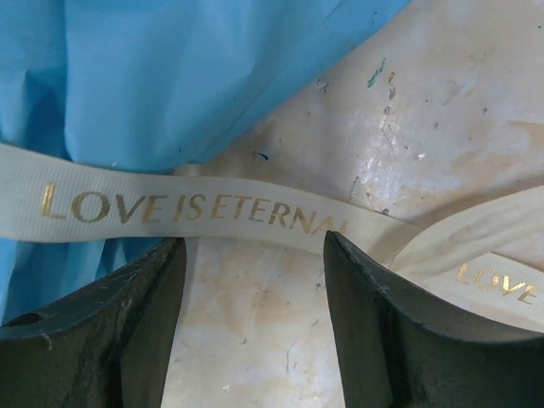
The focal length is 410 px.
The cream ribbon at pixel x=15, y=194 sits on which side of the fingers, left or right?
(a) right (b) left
b
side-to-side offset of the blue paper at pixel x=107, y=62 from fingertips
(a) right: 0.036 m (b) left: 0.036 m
b
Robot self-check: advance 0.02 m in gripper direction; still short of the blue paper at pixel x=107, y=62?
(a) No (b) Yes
a
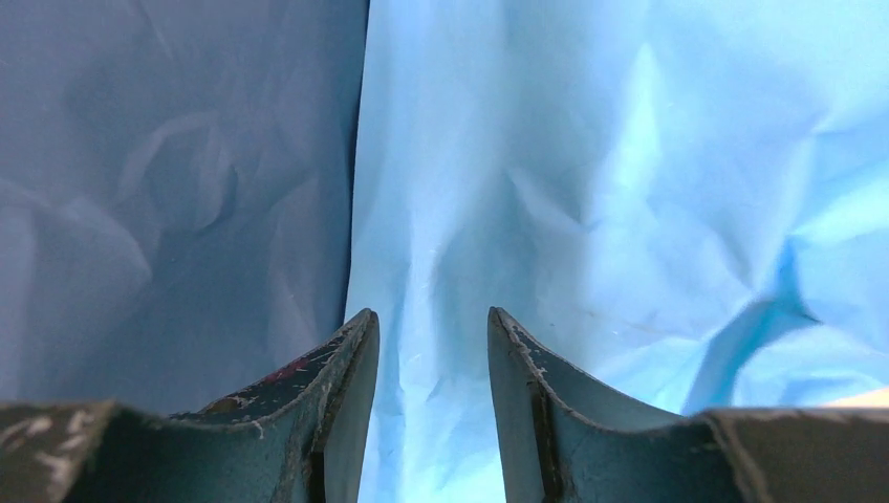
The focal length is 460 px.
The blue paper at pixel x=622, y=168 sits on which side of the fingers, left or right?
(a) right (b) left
a
